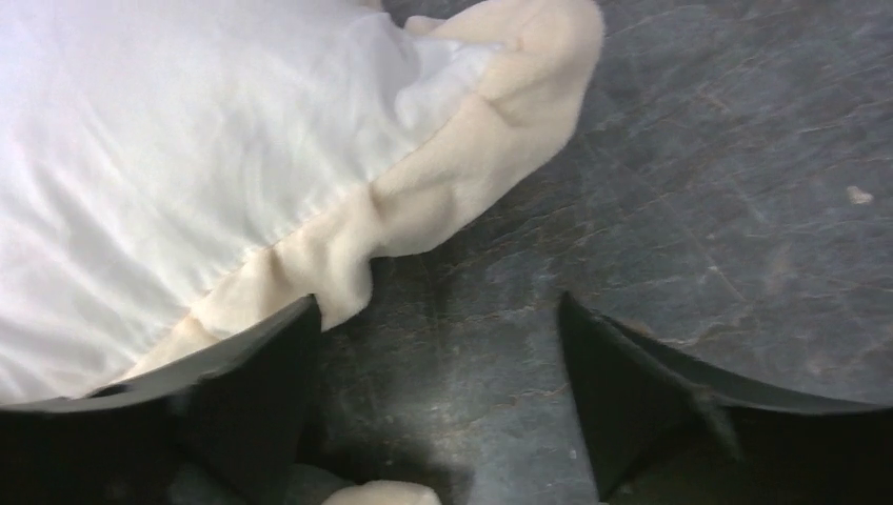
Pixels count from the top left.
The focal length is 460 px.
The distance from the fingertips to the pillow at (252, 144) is 9.3 centimeters.
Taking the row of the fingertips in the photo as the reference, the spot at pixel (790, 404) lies below it.
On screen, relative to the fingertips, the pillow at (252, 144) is higher.
